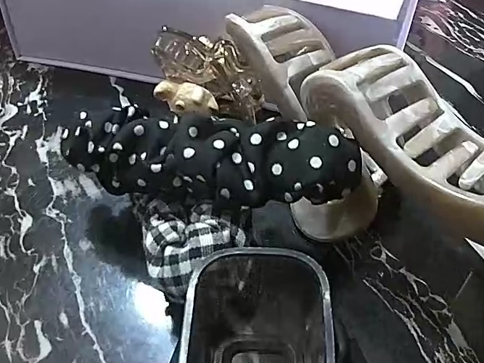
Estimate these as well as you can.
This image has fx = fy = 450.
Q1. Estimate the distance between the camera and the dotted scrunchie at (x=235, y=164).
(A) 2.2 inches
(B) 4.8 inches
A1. (B)

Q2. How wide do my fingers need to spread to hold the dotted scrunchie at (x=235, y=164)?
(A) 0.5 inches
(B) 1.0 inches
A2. (B)

